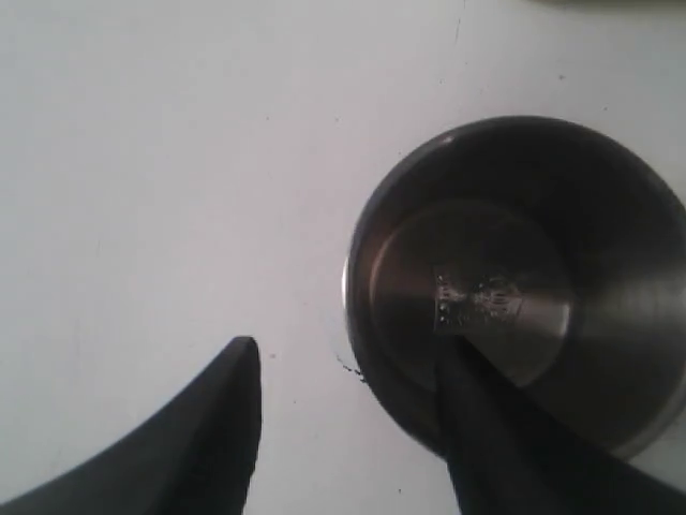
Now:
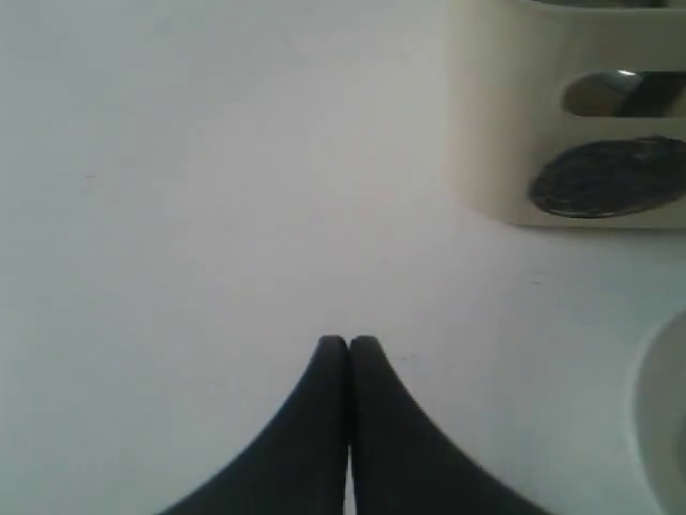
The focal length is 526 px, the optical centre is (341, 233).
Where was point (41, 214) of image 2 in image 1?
out of view
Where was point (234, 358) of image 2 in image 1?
[179, 207]
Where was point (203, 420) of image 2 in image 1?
[152, 283]
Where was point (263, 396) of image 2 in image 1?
[224, 250]
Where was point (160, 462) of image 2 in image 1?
[108, 337]
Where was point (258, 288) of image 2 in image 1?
[197, 112]
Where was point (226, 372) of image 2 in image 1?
[172, 225]
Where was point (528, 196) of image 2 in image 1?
out of view
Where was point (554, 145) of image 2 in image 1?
out of view
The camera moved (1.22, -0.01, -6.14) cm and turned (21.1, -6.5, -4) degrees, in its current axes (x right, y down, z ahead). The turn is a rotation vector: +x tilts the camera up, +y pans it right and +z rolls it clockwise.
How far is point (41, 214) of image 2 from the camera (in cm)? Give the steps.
In image 1: out of view, so can't triangulate
Depth by eye ≈ 33.9 cm
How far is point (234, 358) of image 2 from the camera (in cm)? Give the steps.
In image 1: (179, 207)
Lens distortion: small
Without the rotation = (179, 207) rotated by (-21.1, 6.5, 4) degrees = (232, 395)
Shift in y = 395 - 358 = 37 px
Pixels from centre = 395 - 233 = 162 px
Depth = (focal length · move down - pixels from centre · move ahead) / shift = (526 · (-0.01) - 162 · (-6.14)) / 37 = (-5.26 - (-994.68)) / 37 = 989.42 / 37 = 26.7 cm
